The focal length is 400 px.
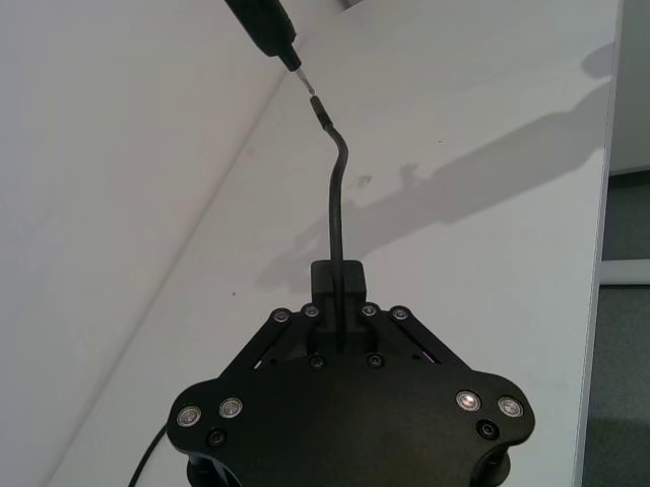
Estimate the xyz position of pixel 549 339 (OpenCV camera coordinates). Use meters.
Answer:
(0.141, 0.059, 0.247)

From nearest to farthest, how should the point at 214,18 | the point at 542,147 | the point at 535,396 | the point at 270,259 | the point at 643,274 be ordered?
the point at 535,396
the point at 542,147
the point at 270,259
the point at 214,18
the point at 643,274

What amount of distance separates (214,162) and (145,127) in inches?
5.17

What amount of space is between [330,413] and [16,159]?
1.785ft

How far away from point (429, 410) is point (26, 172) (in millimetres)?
557

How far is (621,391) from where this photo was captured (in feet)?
2.756

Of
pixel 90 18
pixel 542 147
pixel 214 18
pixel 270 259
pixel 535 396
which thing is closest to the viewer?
pixel 535 396

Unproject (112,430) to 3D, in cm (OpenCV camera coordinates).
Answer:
(-24.1, 21.1, 44.9)

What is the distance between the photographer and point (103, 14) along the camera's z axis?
0.581 metres

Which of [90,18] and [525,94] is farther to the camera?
[90,18]

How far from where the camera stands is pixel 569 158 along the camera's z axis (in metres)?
0.332

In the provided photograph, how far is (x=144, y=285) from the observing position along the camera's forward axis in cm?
57.6

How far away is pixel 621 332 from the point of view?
917mm

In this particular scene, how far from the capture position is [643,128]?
3.242ft

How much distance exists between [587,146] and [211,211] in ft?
1.660

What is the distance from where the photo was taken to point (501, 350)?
25.8 centimetres

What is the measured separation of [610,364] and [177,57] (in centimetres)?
108.6

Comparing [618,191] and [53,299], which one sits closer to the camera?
[53,299]

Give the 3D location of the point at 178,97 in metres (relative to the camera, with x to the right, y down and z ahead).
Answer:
(-0.245, -0.248, 0.668)

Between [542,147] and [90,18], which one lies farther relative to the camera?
[90,18]

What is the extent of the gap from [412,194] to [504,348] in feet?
0.622

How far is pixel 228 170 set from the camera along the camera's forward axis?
0.733m

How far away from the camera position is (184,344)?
0.465 meters
